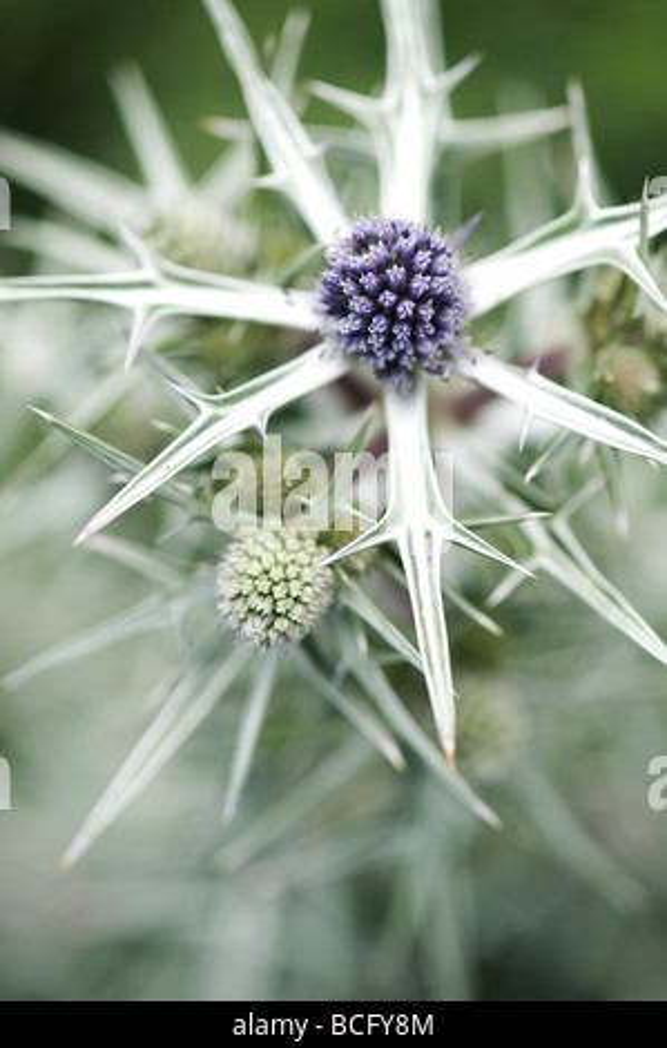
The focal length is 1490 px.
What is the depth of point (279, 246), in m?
0.171
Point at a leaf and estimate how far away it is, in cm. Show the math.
Pixel: (424, 545)
Edges: (416, 384), (451, 759)
Size in pixels = √((451 - 416)² + (759 - 384)²) = 377 px
Actual size ≈ 3.3 cm
Depth = focal length × actual size / size in pixels = 1490 × 3.3 / 377 = 13.0 cm
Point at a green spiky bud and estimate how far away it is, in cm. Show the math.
Pixel: (273, 585)
Edges: (248, 643), (300, 531)
Size in pixels = √((300 - 248)² + (643 - 531)²) = 123 px
Actual size ≈ 1.1 cm
Depth = focal length × actual size / size in pixels = 1490 × 1.1 / 123 = 13.3 cm
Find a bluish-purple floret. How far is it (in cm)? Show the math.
Pixel: (393, 299)
Edges: (362, 219), (433, 373)
Size in pixels = √((433 - 362)² + (373 - 219)²) = 170 px
Actual size ≈ 1.6 cm
Depth = focal length × actual size / size in pixels = 1490 × 1.6 / 170 = 14.0 cm
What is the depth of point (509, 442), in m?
0.163
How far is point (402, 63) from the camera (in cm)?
14.8
